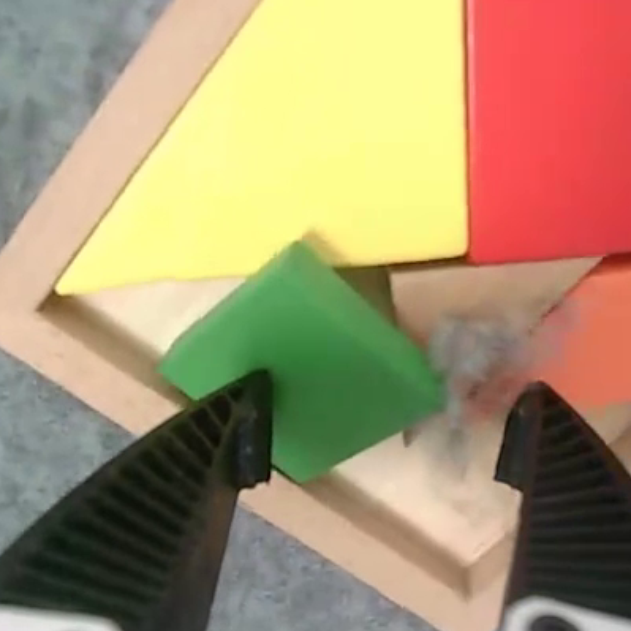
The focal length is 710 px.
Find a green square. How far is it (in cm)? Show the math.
Position in the image: (353, 383)
Opposite edges: (224, 301), (378, 440)
Apparent span = sqrt((378 - 224)^2 + (440 - 301)^2) = 207 px
Physical span: about 3.5 cm
Distance = focal length * physical span / apparent span = 710 * 3.5 / 207 = 12.0 cm
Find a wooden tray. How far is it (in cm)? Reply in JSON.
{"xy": [419, 533], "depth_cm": 14.6}
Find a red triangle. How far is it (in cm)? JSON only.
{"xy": [630, 132], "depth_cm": 10.8}
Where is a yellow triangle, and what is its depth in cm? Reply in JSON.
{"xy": [321, 132], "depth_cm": 10.9}
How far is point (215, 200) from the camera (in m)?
0.11
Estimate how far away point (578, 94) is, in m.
0.11
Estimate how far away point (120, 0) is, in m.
0.11
